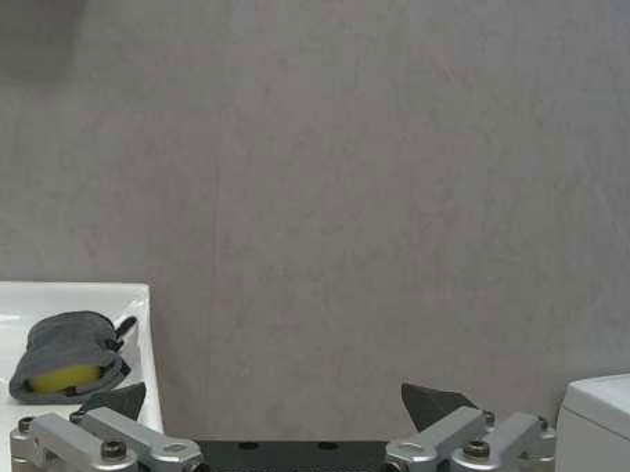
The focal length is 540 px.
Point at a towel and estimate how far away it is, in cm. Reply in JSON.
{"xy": [64, 356], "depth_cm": 50.4}
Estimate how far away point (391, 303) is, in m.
0.81
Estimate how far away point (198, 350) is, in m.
0.76
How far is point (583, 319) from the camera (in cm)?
88.5
